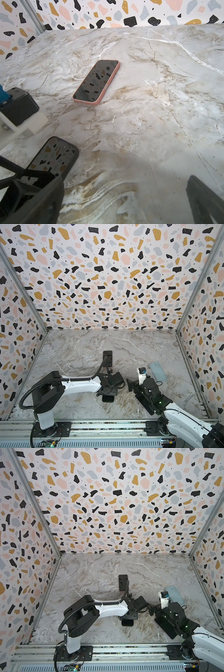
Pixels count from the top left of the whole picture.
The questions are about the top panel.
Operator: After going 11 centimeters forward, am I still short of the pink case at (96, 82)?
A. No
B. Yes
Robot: B
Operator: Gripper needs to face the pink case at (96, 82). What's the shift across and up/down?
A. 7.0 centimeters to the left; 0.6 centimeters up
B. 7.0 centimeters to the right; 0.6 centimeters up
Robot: A
